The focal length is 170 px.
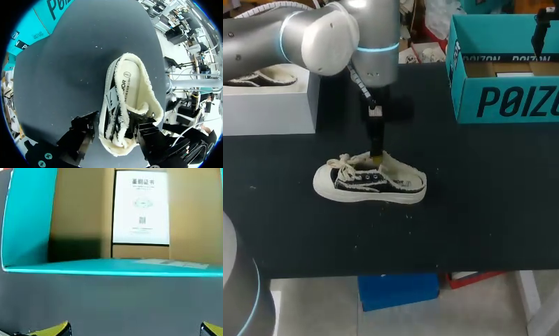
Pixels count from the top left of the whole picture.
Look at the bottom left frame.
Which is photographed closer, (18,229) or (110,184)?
(18,229)

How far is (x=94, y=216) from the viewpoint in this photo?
1.185ft

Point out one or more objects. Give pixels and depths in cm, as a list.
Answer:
- white sheet (139, 206): 35.2 cm

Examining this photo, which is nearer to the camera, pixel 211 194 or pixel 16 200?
pixel 16 200

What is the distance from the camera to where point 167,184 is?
34.5 centimetres

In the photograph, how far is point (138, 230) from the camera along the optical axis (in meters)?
0.349

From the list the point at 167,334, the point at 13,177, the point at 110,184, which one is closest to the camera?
the point at 13,177

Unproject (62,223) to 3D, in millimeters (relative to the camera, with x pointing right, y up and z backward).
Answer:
(-108, 63, -367)

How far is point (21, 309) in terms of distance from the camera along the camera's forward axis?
37.5cm

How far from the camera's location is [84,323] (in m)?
0.352

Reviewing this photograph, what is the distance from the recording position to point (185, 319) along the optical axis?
32.4 centimetres

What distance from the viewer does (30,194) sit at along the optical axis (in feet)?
0.917

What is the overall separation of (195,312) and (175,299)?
0.056 m

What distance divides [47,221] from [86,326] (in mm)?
238

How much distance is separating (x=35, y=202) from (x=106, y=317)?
269 millimetres

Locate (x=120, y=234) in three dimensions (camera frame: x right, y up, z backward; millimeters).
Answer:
(17, 35, -353)

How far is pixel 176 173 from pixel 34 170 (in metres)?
0.294

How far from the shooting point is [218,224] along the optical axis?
322 mm
